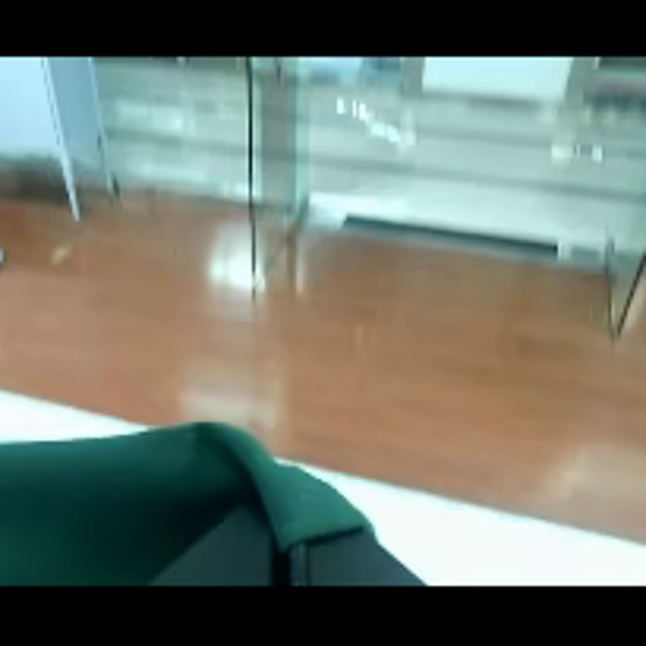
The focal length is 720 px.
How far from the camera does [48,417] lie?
109.2cm

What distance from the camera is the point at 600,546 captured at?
0.92 m

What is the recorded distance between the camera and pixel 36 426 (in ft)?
3.53

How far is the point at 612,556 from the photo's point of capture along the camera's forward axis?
91.0 centimetres

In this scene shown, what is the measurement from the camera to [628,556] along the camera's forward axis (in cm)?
91.2

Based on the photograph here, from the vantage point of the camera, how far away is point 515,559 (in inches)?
35.30

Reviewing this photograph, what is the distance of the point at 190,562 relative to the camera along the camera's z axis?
137 millimetres

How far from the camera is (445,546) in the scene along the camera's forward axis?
2.932ft
